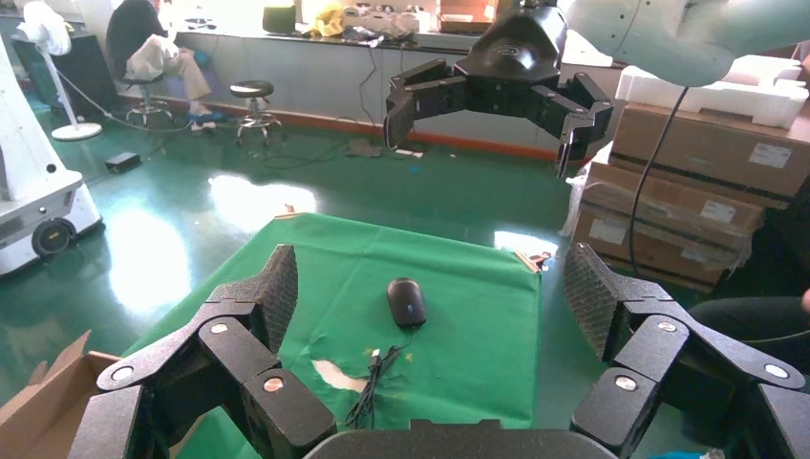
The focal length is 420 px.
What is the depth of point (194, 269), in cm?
190.2
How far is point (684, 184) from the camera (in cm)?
166.1
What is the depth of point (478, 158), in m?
3.015
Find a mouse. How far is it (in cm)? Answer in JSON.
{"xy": [407, 301], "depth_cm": 67.3}
